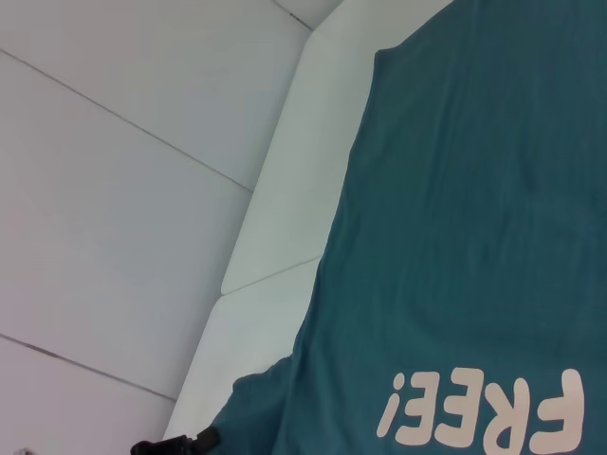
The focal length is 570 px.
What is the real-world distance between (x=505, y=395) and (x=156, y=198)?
709 mm

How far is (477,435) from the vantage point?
1.195 ft

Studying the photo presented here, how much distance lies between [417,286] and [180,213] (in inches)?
22.34

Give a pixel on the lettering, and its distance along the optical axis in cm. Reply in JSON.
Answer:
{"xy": [464, 418], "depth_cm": 38.0}

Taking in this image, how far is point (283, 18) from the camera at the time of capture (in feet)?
3.75

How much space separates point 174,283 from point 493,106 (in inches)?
23.49

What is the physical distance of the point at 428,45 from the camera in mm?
680

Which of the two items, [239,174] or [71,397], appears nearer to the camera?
[71,397]

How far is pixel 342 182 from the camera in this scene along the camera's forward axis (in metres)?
0.72

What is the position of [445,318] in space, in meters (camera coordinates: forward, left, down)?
(0.441, -0.104, 0.067)

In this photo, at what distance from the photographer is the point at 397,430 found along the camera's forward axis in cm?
42.6

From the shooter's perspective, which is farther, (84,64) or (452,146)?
(84,64)

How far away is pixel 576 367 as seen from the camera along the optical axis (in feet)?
1.08

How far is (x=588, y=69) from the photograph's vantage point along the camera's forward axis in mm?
435

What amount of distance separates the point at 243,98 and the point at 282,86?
0.304 ft

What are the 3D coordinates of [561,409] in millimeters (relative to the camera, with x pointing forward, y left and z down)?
(325, -141, 101)

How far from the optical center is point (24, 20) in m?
0.89

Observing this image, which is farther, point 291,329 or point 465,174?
point 291,329
